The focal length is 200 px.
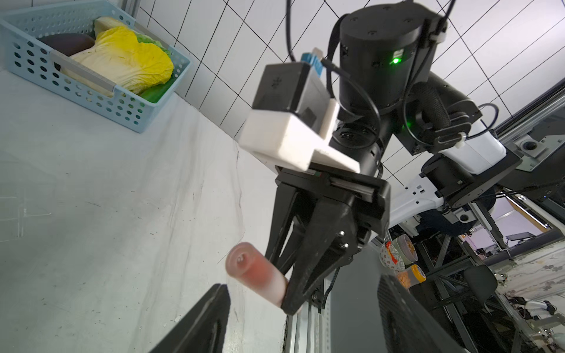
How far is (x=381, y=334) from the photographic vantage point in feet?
0.22

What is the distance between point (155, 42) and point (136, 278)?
1.679ft

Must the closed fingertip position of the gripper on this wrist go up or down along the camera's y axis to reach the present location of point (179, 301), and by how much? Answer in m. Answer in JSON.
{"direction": "down", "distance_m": 0.122}

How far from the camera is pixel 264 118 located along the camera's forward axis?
0.281 ft

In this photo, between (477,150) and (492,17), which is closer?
(477,150)

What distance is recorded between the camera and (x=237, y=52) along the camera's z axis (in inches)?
23.07

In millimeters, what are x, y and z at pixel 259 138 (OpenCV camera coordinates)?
(-14, -15, 84)

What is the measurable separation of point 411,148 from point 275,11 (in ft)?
1.72

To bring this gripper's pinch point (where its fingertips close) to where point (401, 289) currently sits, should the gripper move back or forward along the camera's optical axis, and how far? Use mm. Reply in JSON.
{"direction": "back", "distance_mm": 23}

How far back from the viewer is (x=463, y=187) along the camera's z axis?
369mm

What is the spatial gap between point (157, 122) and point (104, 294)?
1.119ft

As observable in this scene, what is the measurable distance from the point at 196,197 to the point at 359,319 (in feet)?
1.65

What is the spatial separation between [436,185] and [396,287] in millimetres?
418

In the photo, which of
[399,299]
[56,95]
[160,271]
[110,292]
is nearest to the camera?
[399,299]

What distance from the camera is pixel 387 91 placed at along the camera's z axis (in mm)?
150

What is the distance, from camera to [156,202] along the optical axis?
35.2 cm

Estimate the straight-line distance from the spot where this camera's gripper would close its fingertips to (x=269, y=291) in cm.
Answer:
3.1

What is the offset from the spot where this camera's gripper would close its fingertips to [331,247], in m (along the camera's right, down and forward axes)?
(0.031, 0.002, 0.065)

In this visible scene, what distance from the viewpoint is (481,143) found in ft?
0.99

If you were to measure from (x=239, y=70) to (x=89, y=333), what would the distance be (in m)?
0.61

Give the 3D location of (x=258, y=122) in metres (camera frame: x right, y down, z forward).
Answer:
(-0.015, -0.023, 0.087)

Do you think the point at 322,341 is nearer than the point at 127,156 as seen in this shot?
No

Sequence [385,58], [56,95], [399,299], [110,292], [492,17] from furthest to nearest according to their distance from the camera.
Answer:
[492,17] > [56,95] > [110,292] > [385,58] > [399,299]

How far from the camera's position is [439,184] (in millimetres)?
402

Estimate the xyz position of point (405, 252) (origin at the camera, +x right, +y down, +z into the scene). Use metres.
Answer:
(0.437, 0.272, 0.774)

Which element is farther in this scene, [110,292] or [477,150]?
[477,150]

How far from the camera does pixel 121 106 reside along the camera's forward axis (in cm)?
36.7
